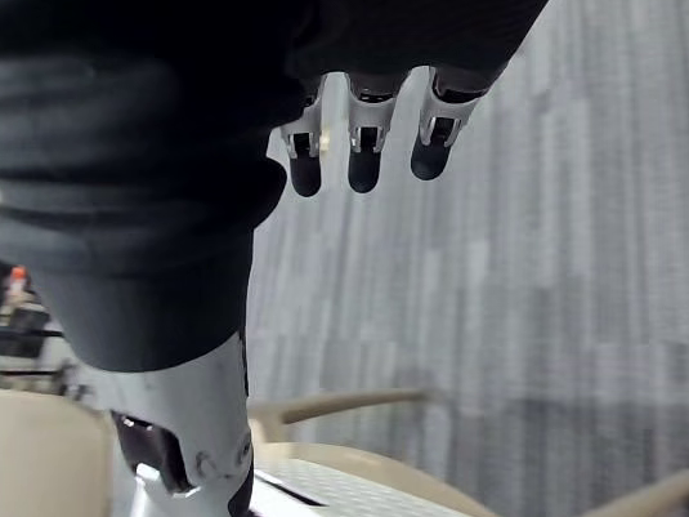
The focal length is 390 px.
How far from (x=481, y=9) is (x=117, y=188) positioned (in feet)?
0.20

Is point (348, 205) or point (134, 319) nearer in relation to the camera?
point (134, 319)

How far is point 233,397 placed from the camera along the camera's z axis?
0.06 metres

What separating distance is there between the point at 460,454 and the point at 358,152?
2.218ft

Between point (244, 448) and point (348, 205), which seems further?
point (348, 205)

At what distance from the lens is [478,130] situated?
0.81 meters

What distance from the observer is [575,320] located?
1.997ft

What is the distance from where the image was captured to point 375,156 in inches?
6.97

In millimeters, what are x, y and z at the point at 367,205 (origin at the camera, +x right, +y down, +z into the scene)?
(58, -137, 1008)

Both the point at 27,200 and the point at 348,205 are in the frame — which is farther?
the point at 348,205

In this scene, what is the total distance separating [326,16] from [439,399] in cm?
77.5

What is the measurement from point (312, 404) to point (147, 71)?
599mm

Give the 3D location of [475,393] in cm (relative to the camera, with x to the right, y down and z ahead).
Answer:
(22.6, 23.4, 69.9)

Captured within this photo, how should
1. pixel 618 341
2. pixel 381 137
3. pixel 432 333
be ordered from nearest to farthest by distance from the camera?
pixel 381 137 < pixel 618 341 < pixel 432 333

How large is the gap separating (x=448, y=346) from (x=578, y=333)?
0.22 metres

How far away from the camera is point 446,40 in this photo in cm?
6.9

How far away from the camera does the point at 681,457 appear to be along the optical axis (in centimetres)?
48.3

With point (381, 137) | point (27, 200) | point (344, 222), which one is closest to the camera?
point (27, 200)

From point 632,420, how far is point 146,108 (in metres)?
0.66

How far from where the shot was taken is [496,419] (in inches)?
26.01

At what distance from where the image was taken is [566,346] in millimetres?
610

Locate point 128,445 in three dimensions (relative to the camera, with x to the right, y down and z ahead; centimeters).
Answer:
(-3.5, 3.0, 6.0)

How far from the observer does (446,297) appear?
785mm
